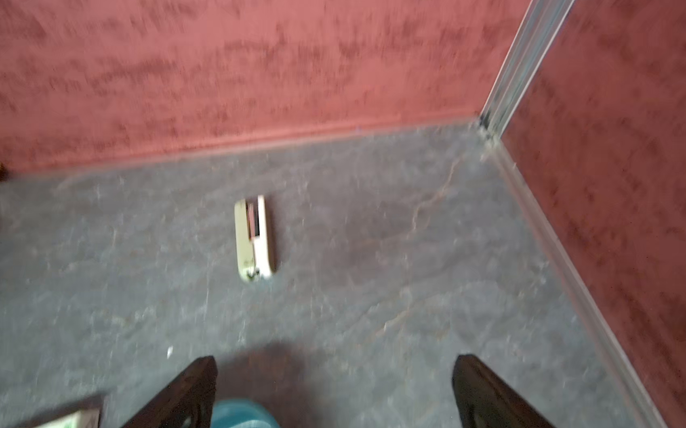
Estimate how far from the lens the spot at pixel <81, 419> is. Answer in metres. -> 0.239 metres
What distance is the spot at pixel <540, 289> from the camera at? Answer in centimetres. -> 31.9 centimetres
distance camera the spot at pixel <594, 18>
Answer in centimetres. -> 32.2 centimetres
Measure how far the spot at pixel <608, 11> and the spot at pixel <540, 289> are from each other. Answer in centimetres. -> 28.9 centimetres
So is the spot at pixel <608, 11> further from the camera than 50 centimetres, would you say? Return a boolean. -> false
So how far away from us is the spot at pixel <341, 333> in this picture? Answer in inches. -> 11.8 inches
